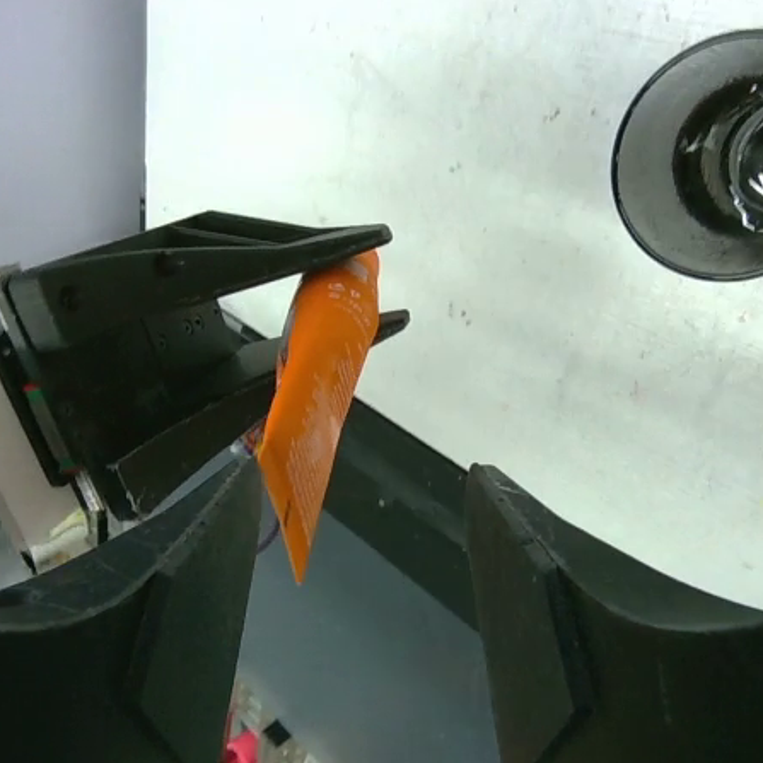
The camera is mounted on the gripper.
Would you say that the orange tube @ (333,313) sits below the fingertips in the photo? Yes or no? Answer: No.
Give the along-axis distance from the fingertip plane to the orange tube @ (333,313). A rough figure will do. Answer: Looking down the gripper's axis, the fingertips are behind the orange tube @ (333,313) by 7 centimeters.
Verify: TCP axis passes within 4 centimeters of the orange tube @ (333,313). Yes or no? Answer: yes
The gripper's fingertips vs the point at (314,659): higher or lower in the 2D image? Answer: In the 2D image, the gripper's fingertips appear higher than the point at (314,659).
